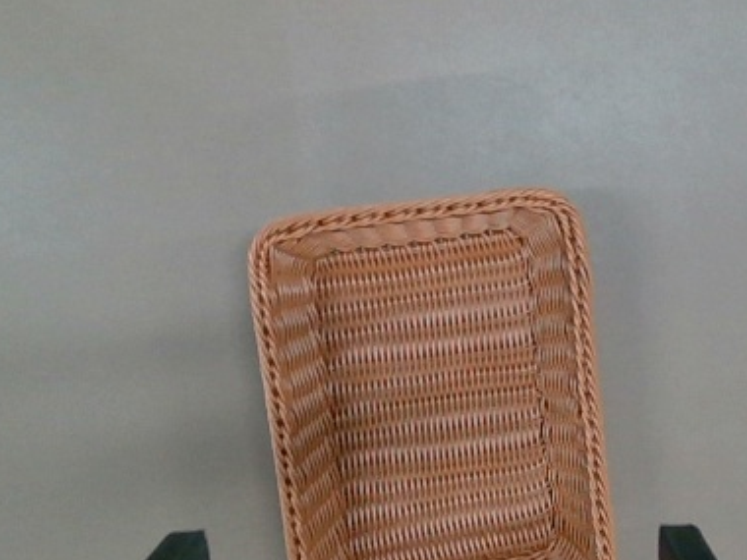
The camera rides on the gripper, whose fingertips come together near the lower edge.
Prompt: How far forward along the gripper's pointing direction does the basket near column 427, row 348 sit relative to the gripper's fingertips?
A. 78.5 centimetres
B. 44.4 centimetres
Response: B.

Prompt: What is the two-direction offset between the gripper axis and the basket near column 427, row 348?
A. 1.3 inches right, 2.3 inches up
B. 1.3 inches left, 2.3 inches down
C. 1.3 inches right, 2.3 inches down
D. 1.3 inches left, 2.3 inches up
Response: B.

